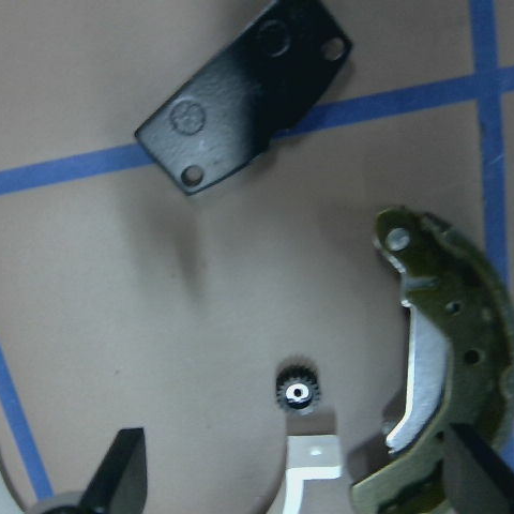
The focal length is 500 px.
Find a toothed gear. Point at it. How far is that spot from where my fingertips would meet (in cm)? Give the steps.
Where the fingertips would meet: at (291, 437), depth ≈ 16.0 cm
Toothed gear: at (297, 382), depth ≈ 23.5 cm
Ahead = object depth - fingertip depth = 23.5 - 16.0 = 7.5 cm
Right of the fingertips ≈ 0.8 cm
Down from the fingertips ≈ 0.1 cm
Distance = √(ahead² + right² + down²) = √(7.5² + 0.8² + 0.1²) = 7.5 cm
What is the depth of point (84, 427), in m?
0.247
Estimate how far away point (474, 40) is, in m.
0.198
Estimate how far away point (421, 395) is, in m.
0.228
